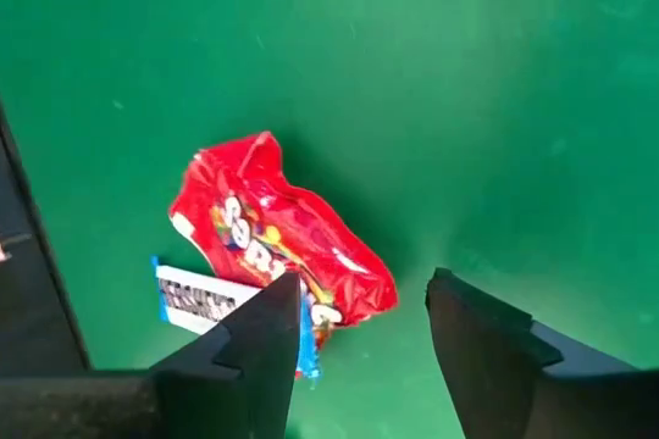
What's the sideways direction that gets the gripper clear of the red packet?
=> right
As pictured, are the gripper fingers to the left or the right of the narrow blue-and-white bar?
=> right
